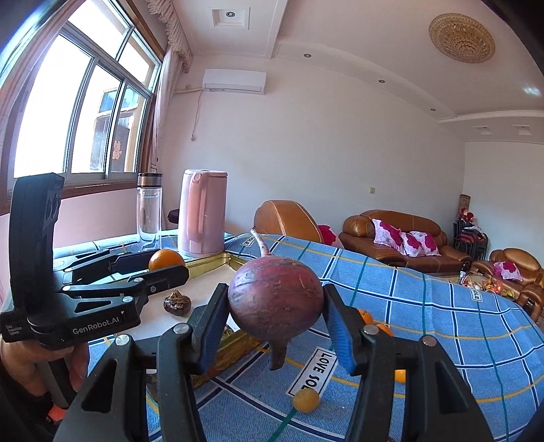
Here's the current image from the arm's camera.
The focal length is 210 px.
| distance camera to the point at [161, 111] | 177 cm. |
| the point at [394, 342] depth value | 6 cm. |
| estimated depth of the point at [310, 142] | 251 cm. |
